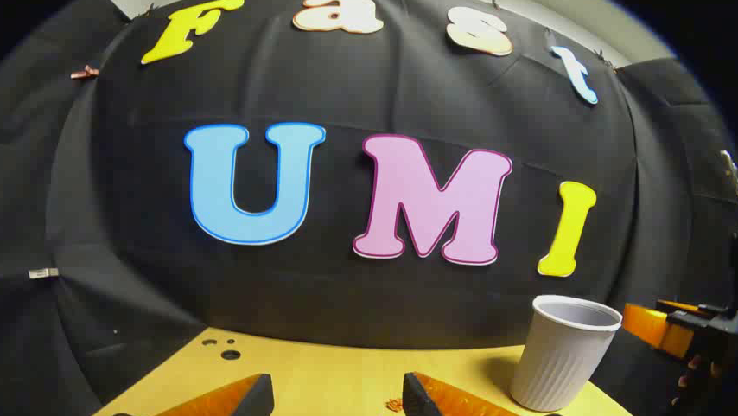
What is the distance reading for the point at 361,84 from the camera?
23.38 inches

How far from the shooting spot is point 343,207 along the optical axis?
600mm

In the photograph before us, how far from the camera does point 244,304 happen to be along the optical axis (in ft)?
1.96

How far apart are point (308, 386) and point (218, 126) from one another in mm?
693

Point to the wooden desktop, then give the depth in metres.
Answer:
(343, 385), 0.476 metres

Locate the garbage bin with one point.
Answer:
(563, 352)

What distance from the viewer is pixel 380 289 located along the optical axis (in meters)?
0.62

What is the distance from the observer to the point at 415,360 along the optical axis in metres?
0.62

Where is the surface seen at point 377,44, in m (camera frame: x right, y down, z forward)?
(0.037, -0.482, 0.596)

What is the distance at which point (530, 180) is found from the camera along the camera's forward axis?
0.64 m

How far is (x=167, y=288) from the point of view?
559mm

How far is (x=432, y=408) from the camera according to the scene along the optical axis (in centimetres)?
9.0

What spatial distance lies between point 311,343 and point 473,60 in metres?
0.98

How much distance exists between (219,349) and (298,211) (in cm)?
45.0

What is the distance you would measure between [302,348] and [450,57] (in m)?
0.96

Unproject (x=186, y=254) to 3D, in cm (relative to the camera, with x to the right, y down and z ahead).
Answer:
(-44.8, 11.5, 56.3)
